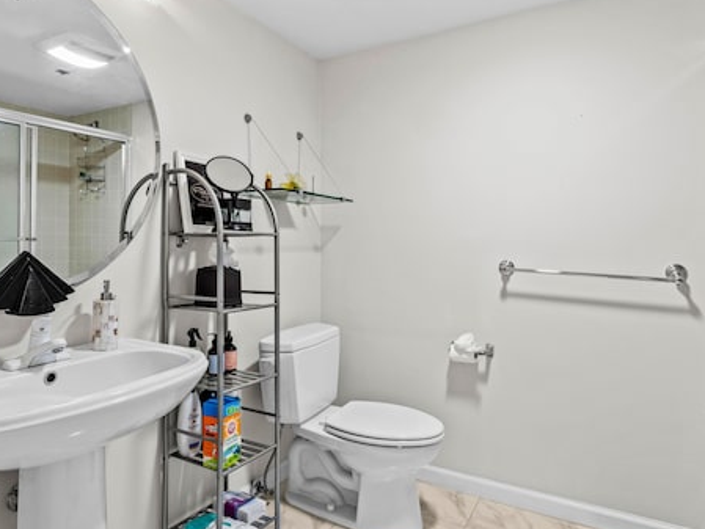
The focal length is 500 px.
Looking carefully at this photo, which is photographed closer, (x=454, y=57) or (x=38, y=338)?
(x=38, y=338)

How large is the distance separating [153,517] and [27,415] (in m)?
1.01

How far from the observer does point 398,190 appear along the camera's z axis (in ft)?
8.59

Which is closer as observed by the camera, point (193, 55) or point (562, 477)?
point (193, 55)

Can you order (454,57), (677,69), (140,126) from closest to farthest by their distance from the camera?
(140,126) → (677,69) → (454,57)

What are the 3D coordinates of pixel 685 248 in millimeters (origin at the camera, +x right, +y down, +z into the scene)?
(1284, -65, 2086)

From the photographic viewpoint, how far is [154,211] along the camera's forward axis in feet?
5.75

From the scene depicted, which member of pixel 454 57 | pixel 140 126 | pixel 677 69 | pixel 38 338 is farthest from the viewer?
pixel 454 57

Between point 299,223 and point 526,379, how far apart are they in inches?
51.6

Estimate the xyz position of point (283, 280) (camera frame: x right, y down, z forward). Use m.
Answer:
(-0.35, 0.08, 2.50)

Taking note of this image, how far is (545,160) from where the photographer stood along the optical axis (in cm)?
231

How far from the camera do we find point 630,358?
2.17 m

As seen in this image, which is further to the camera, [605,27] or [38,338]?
[605,27]

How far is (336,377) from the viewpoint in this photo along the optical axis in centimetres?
257

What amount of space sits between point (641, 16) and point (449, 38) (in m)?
0.78

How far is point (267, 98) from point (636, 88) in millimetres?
1583

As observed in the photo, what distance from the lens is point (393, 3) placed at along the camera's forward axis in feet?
7.22

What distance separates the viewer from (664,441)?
2127 millimetres

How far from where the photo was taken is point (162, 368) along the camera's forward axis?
1532 millimetres

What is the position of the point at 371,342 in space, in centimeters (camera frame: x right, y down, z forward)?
(9, 41, 270)

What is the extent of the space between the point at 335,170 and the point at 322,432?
1382 mm

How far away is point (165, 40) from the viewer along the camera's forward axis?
5.91 ft

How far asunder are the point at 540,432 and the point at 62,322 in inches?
78.9
